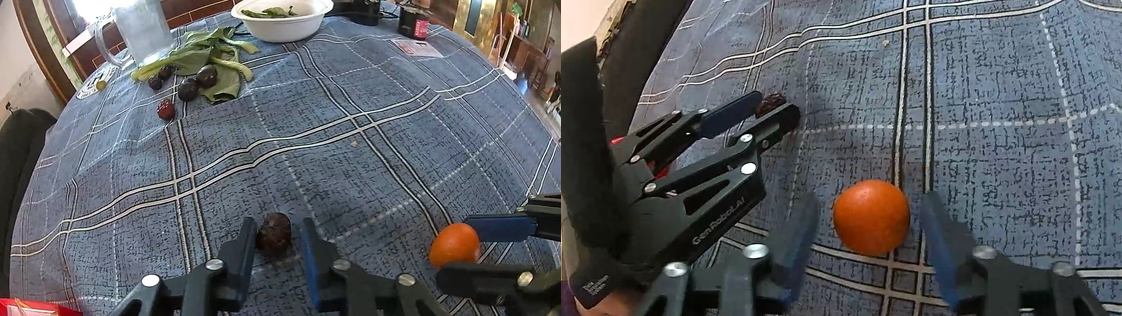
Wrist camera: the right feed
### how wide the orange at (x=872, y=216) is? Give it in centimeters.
3.2

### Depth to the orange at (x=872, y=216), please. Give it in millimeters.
102

